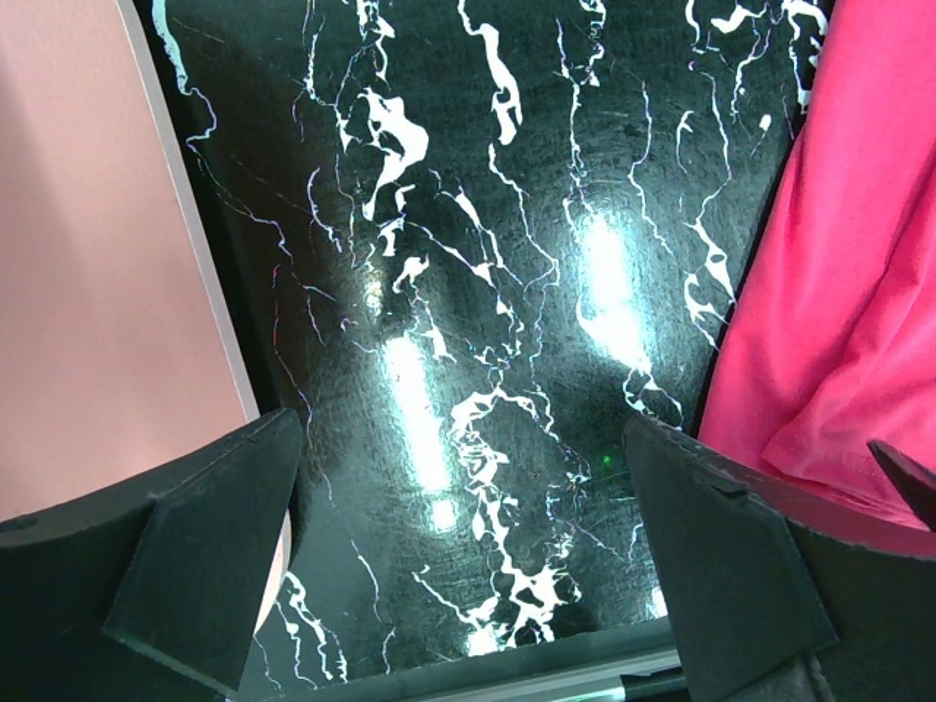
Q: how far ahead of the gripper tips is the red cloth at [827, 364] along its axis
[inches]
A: 4.0 inches.
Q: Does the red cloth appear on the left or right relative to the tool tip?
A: Right.
